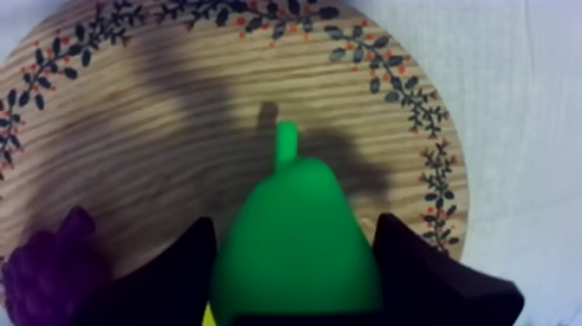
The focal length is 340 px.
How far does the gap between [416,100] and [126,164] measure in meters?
0.158

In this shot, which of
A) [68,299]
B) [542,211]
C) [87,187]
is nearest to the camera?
[68,299]

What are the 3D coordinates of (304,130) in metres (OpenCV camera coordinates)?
(0.007, -0.017, 0.168)

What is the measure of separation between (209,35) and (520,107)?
0.692 ft

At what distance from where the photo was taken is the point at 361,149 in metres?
0.176

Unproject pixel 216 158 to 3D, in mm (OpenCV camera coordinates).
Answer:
(-37, -4, 166)

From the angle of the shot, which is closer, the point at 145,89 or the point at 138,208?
the point at 145,89

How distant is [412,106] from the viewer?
0.172m

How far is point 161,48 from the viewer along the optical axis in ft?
0.460

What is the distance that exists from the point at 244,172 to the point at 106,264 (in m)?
0.101

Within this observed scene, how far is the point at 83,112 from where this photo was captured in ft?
0.467

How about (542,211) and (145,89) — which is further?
(542,211)

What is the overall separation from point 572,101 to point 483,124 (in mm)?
119

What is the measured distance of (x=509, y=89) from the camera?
7.56 inches

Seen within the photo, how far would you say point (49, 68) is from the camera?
12.8 centimetres

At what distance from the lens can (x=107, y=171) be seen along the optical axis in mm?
157

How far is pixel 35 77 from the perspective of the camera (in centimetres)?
12.8

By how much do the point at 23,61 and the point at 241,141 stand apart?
0.124 metres

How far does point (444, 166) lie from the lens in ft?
0.608

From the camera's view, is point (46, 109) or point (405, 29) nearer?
point (46, 109)

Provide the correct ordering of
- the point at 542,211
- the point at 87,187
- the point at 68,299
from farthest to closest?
the point at 542,211 → the point at 87,187 → the point at 68,299

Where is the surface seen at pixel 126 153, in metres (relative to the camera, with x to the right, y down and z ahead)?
(-0.084, -0.006, 0.156)

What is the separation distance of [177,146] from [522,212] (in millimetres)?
260
